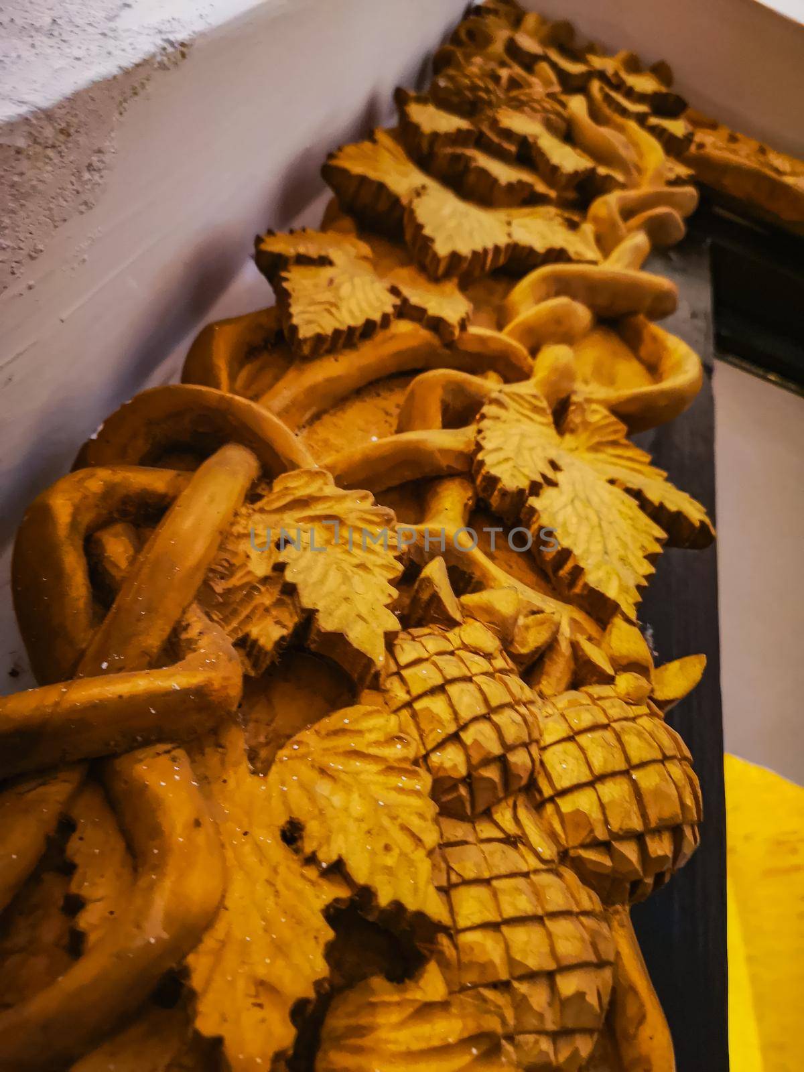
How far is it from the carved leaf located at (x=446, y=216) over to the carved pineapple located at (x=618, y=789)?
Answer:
Looks like 0.350 m.
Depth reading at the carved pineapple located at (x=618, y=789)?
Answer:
About 0.386 m.
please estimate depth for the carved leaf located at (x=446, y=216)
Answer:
Roughly 0.601 m from the viewpoint.
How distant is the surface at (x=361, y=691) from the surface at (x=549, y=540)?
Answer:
Estimated: 0.134 m.
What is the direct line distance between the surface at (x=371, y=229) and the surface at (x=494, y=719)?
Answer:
Straight line: 0.342 m.
